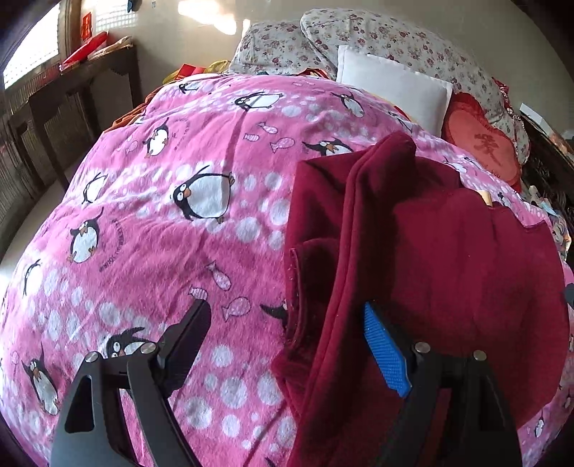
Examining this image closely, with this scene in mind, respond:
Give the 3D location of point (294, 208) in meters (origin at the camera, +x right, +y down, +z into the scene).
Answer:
(0.006, -0.022, 0.144)

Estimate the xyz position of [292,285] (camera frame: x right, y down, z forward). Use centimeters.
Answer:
(0.4, 2.6, 12.7)

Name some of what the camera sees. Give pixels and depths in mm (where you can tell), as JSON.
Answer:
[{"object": "pink penguin blanket", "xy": [179, 223], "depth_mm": 155}, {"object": "small tan tag", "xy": [485, 198]}]

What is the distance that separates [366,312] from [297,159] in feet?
0.402

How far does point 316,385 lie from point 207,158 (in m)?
0.179

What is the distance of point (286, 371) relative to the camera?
110 mm

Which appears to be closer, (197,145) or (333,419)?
(333,419)

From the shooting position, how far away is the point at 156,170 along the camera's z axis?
0.587 feet

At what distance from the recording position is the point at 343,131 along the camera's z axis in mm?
207

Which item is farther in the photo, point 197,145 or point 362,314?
point 197,145

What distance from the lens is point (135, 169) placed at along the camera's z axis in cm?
18.8

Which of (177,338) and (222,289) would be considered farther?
(222,289)

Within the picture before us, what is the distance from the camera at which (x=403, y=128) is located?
10.97 inches

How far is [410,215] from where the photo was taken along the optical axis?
13.4cm

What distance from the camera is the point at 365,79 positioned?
0.499m

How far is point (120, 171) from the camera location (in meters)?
0.197

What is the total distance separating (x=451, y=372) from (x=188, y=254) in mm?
163

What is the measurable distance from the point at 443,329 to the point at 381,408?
2.19 inches
